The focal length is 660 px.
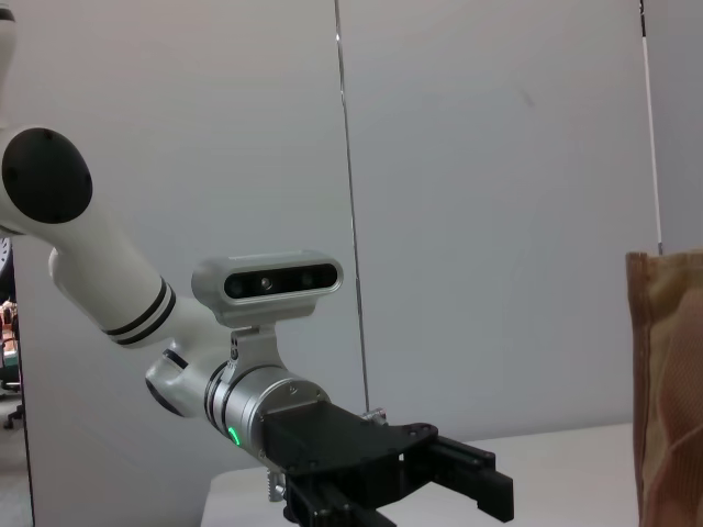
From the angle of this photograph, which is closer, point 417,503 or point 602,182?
point 417,503

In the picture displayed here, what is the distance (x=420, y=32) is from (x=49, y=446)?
0.680 meters

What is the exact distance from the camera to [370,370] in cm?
83.7

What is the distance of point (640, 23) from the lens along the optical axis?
861mm

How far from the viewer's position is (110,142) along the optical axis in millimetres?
806

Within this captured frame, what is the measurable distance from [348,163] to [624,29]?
39.5 cm

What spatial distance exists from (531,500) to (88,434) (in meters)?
0.526

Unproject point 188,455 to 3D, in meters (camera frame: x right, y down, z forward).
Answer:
(-0.213, 0.237, 0.835)

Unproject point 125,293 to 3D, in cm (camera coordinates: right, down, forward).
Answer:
(-15.5, 1.9, 44.5)

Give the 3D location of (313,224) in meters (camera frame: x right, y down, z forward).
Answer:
(-0.057, -0.051, 0.829)

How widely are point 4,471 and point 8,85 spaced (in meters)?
1.665

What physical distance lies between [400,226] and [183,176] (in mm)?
274

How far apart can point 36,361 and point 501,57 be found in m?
0.684

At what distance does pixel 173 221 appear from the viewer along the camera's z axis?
814 mm

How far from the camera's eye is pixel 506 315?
848 millimetres

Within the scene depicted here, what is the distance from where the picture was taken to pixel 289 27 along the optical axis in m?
0.822

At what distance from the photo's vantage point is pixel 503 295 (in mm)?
847

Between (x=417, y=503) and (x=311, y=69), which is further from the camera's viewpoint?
(x=311, y=69)

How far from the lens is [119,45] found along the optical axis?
31.93 inches

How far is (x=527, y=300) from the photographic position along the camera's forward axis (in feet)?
2.788
